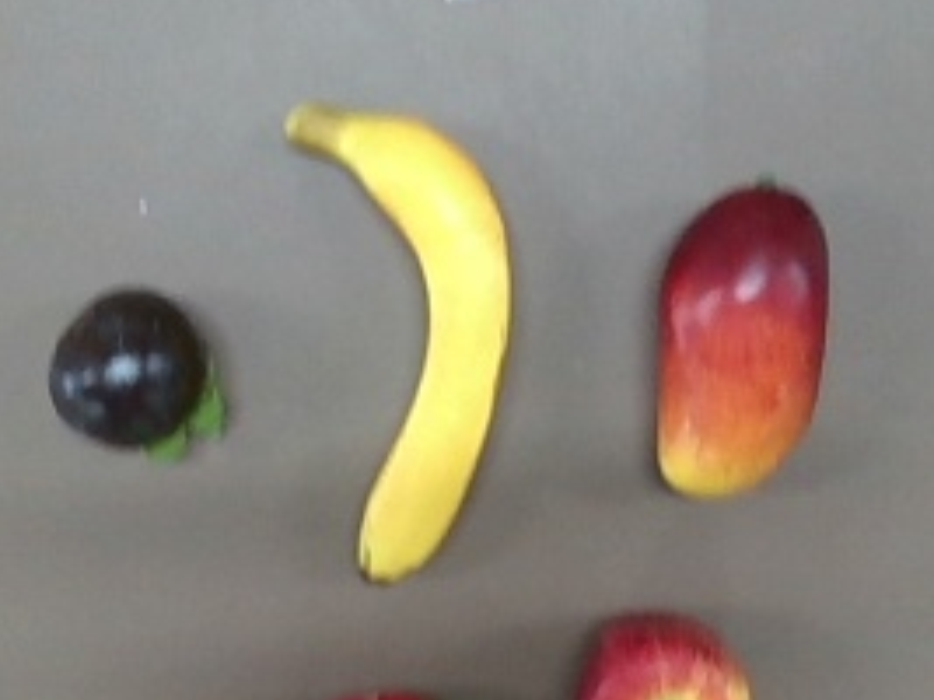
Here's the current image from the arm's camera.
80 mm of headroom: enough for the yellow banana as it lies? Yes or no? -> Yes
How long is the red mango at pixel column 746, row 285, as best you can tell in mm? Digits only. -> 115
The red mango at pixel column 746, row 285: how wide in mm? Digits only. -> 59
